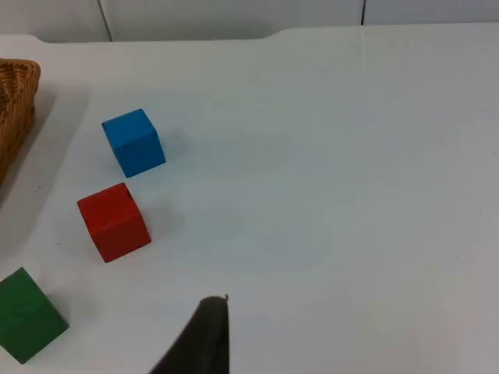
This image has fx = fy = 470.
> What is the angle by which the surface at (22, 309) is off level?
2°.
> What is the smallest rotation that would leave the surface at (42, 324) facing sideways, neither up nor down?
1°.
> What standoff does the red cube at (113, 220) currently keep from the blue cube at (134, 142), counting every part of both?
55 mm.
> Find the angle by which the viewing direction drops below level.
48°.
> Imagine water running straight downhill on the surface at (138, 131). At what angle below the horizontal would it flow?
2°.
